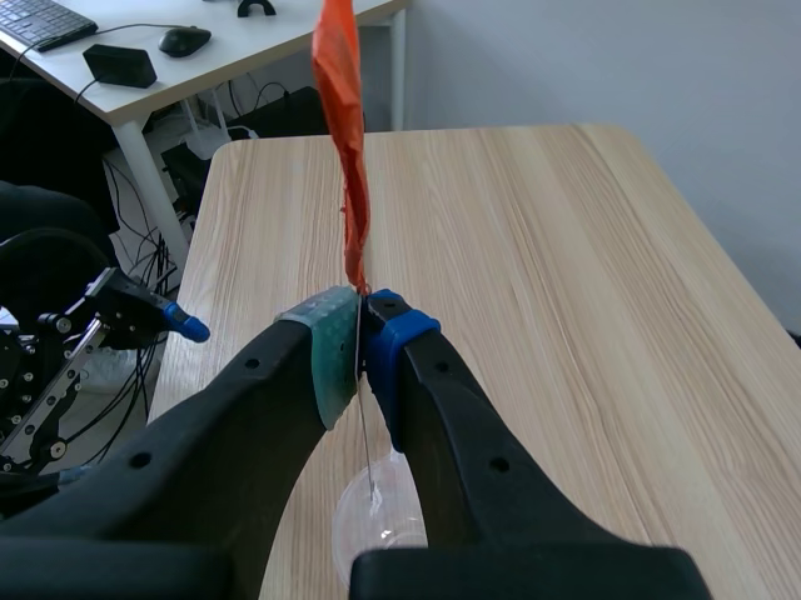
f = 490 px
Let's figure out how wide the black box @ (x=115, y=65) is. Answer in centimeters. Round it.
6
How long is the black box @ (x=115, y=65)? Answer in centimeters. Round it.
12
